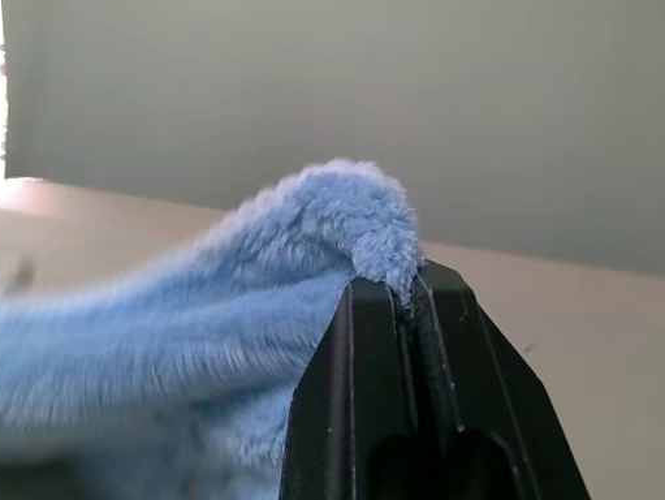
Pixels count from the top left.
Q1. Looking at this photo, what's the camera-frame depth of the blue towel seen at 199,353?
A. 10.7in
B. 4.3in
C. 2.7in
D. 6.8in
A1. B

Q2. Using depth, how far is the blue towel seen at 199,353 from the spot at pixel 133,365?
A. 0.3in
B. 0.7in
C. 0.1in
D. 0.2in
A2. B

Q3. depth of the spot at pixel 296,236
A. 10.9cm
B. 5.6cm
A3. A

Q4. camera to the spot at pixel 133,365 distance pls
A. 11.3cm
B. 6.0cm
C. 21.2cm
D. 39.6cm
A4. A

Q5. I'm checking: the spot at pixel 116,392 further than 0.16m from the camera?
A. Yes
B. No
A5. B

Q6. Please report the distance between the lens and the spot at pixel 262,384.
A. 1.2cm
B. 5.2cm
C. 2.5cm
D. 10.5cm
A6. D

